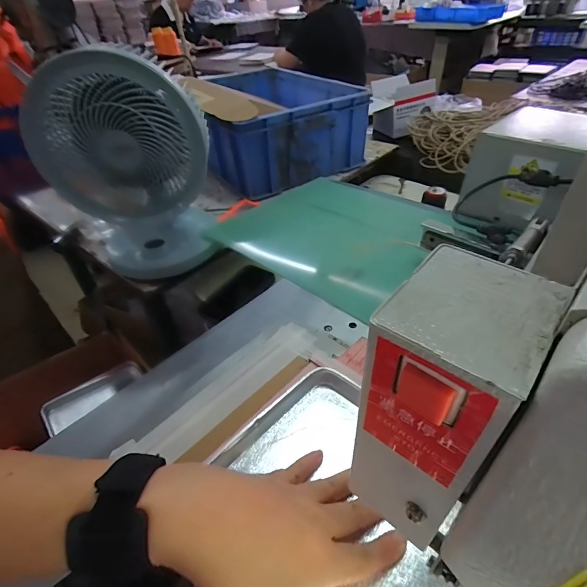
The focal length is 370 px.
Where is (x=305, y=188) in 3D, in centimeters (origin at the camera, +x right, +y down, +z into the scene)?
(2.5, -22.0, 76.9)

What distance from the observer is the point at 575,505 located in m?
0.088

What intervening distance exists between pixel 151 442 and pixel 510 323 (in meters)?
0.328

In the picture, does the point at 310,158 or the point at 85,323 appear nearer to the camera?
the point at 310,158

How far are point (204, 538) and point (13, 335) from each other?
1088mm

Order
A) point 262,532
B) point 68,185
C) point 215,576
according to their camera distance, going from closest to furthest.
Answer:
point 215,576, point 262,532, point 68,185

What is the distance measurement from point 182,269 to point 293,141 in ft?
1.238

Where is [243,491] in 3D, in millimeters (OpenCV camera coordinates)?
(-30, 117, 219)

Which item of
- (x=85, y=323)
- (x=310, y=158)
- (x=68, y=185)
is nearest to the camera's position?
(x=68, y=185)

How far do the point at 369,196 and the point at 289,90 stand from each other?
21.57 inches

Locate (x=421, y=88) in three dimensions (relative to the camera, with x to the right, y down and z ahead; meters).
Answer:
(0.359, -0.575, 1.032)

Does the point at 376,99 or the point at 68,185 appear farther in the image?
the point at 376,99

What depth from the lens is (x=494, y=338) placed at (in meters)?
0.101

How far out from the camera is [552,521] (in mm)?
93

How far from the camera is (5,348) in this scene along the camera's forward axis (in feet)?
3.348

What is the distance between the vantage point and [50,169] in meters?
0.518

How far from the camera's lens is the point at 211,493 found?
0.671 ft

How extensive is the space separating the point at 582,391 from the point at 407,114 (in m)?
1.150

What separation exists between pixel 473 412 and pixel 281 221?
1.902 ft

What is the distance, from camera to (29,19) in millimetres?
1303

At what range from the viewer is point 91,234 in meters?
0.744

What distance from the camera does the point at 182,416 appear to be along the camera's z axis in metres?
0.355
